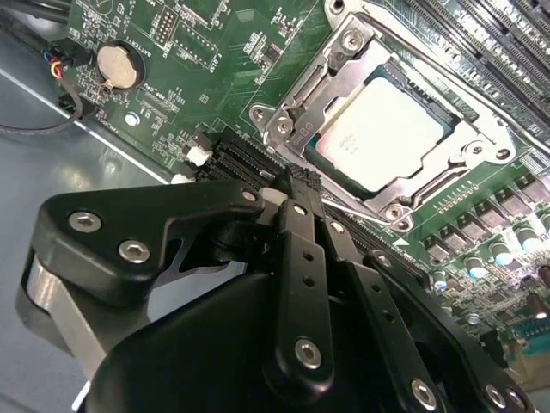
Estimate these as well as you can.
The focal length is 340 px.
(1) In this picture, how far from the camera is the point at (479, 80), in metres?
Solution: 0.132 metres
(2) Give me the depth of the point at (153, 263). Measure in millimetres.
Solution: 70 millimetres
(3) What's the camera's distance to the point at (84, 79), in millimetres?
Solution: 173 millimetres
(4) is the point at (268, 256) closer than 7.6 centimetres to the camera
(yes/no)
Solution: no
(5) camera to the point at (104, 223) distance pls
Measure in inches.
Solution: 2.9 inches
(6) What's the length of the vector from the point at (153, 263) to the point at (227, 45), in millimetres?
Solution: 112 millimetres
